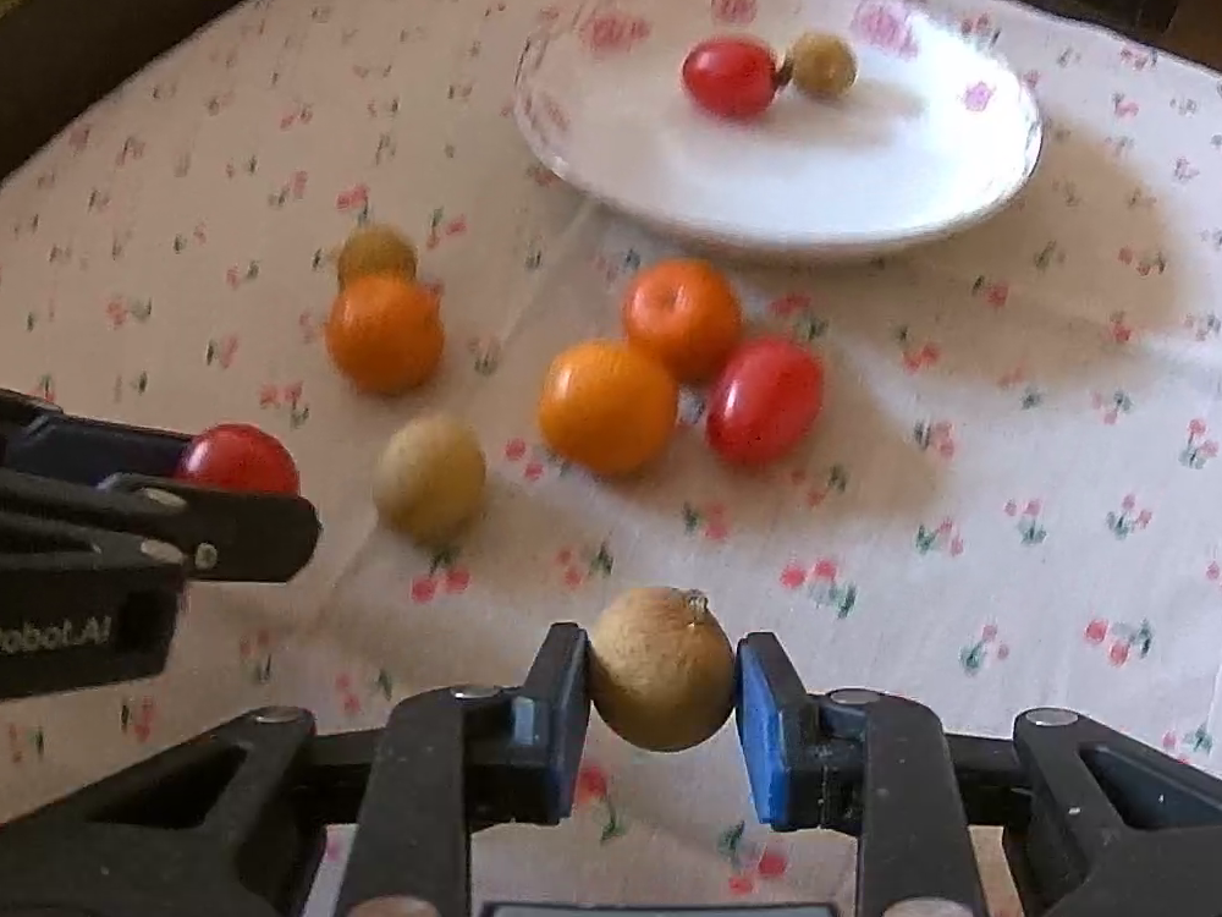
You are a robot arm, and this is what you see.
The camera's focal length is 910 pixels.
Is the claim 'the brown fruit located at column 660, row 652 is nearer the camera than the red tomato located at column 769, row 393' false?
No
At a constant speed, which of the brown fruit located at column 660, row 652 or the red tomato located at column 769, row 393 would the camera reach sooner if heading straight for it?
The brown fruit
With image rows numbered from the top starting at zero, is the row number of the red tomato located at column 769, row 393 smaller than that of the brown fruit located at column 660, row 652?
Yes
